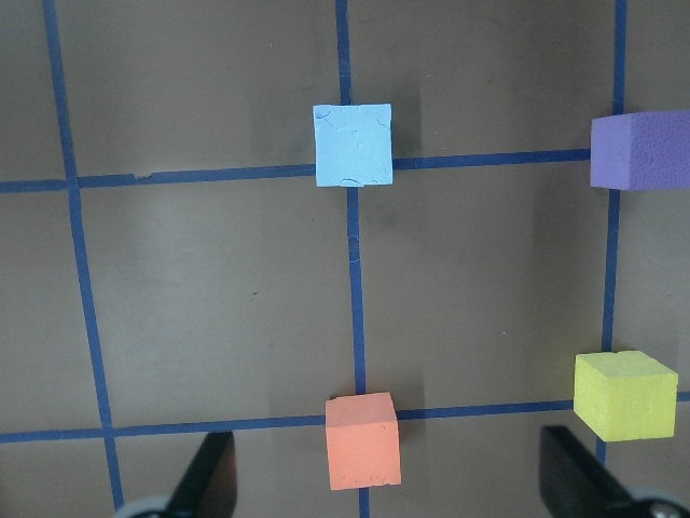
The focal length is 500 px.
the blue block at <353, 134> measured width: 5.6 centimetres
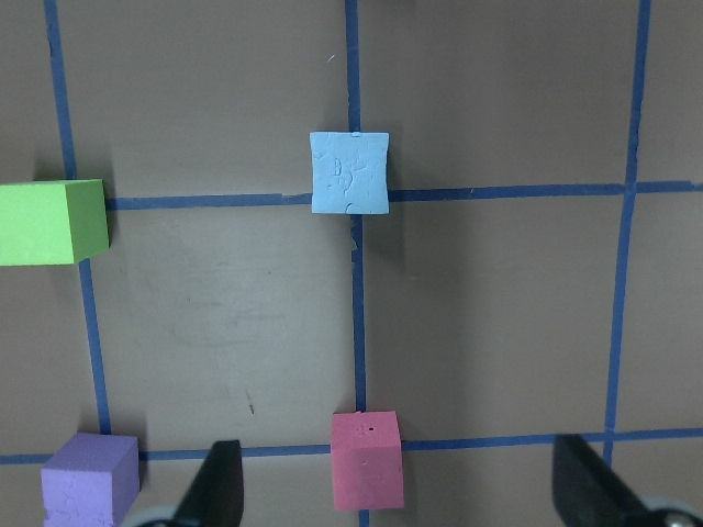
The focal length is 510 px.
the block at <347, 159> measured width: 5.3 centimetres
